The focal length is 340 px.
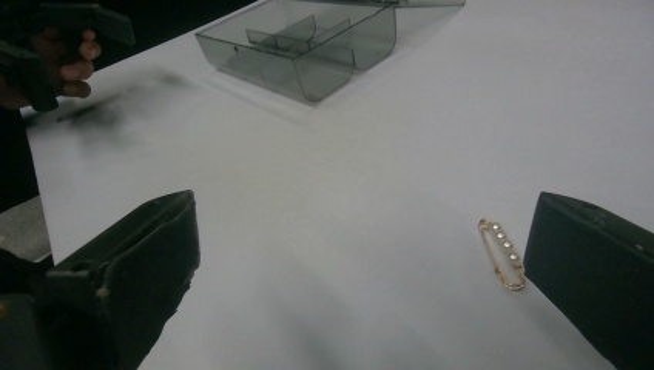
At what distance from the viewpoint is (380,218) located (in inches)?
7.23

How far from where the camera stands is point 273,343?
0.479 feet

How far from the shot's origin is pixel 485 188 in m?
0.18

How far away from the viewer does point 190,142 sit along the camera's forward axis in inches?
11.28

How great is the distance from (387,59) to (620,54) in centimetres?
17.7

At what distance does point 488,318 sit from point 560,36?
27.3cm

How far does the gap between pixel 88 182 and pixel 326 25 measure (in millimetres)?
288

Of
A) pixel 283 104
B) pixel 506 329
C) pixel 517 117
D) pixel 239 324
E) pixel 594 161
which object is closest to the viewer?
pixel 506 329

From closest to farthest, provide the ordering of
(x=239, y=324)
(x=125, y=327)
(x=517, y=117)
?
(x=125, y=327) < (x=239, y=324) < (x=517, y=117)

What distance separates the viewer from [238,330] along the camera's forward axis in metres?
0.15

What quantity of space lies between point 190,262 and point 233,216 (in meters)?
0.13

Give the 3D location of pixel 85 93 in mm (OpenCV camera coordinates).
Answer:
(-264, -102, 366)

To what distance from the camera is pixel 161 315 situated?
71 millimetres

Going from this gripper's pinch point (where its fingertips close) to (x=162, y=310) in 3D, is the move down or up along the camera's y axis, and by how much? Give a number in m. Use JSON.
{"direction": "down", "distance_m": 0.018}

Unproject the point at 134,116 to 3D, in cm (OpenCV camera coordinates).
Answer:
(-20.1, -7.3, 35.0)

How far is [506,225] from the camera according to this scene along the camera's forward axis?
163 millimetres

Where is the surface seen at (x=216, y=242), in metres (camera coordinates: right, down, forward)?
(-0.064, 0.033, 0.196)

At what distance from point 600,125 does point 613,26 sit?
146mm

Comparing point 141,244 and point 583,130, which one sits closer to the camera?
point 141,244

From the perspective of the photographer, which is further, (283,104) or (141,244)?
(283,104)

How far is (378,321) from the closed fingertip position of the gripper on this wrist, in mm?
60

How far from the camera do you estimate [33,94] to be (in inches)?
12.59

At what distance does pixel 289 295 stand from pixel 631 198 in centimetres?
17.1

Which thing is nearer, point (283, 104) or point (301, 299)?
point (301, 299)

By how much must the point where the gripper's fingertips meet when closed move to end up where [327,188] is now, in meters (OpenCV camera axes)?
(-0.008, -0.006, 0.097)

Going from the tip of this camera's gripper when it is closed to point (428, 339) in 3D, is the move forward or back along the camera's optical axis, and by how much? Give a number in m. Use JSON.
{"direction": "forward", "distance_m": 0.021}

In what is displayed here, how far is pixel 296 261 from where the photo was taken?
0.17 m
